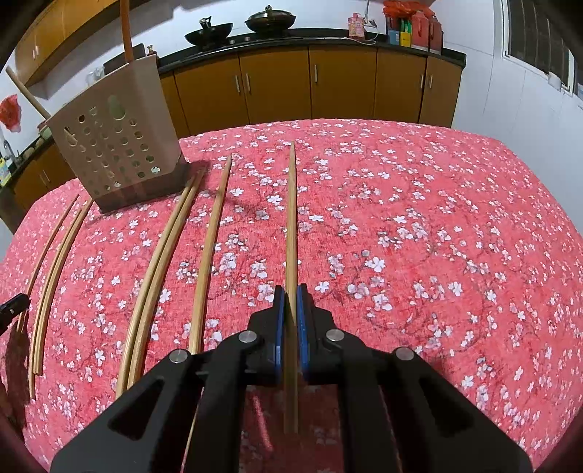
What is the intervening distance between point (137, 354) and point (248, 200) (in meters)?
0.152

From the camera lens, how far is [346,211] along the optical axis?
0.176m

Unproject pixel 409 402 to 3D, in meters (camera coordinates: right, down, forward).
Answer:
(0.033, 0.046, 0.043)

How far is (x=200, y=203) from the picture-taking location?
0.196 meters

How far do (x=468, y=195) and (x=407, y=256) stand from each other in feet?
0.426

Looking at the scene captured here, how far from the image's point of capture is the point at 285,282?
0.136 m

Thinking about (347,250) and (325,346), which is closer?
(325,346)

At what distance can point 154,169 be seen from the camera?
189 mm

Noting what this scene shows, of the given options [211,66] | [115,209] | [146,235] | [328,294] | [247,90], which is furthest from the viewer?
[247,90]

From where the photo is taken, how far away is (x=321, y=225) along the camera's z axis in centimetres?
16.7

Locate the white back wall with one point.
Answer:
(485,90)

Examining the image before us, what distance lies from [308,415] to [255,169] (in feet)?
0.708

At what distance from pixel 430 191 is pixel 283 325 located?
7.53 inches

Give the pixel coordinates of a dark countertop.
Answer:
(313,34)

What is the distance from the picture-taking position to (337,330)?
0.261 ft

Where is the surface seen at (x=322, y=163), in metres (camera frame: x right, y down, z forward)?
(0.032, -0.075, 0.224)

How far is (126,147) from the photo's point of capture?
0.525 feet

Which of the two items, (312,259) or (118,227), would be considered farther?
(118,227)

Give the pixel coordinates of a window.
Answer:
(535, 39)

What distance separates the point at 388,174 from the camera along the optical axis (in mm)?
209
